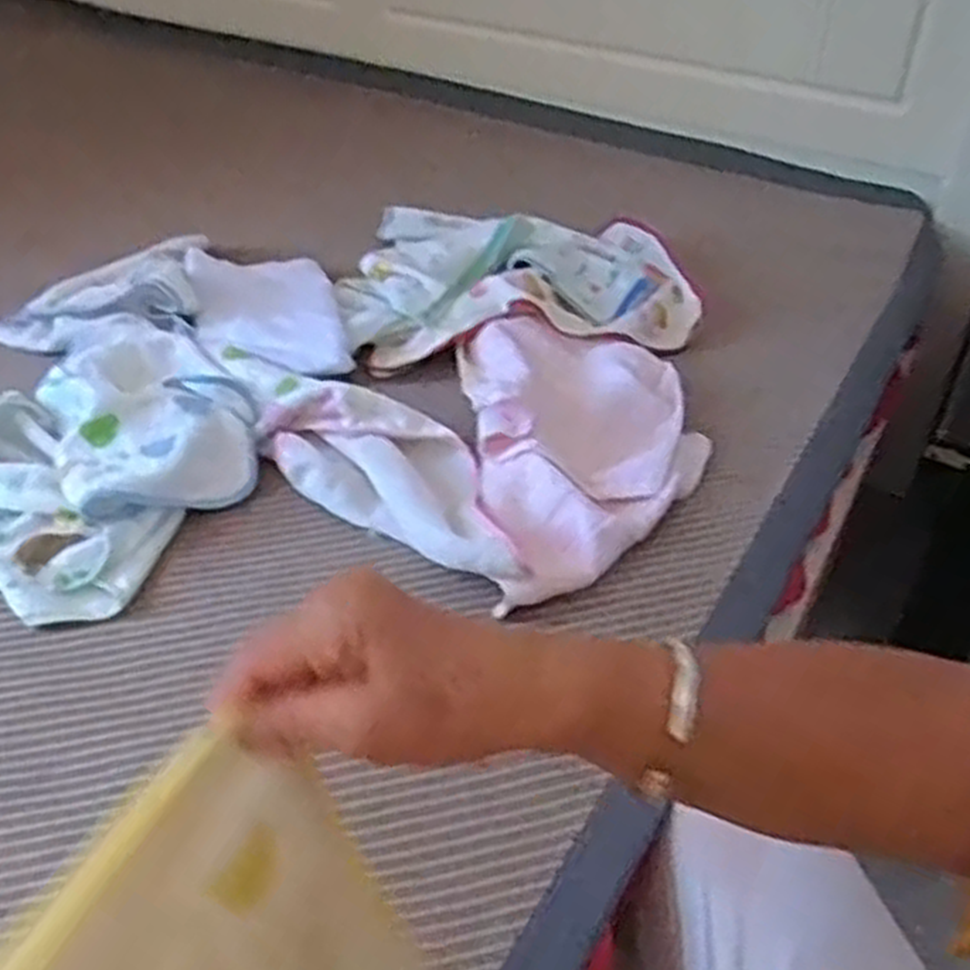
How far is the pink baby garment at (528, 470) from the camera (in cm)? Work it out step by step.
Edges: (300, 493), (675, 369)
True span ~ 34.7 cm
Span in pixels = sqrt((675 - 300)**2 + (493 - 369)**2) = 395 px
Focal length ~ 1000 px
Depth = focal length * true span / span in pixels = 1000 * 34.7 / 395 = 87.8 cm
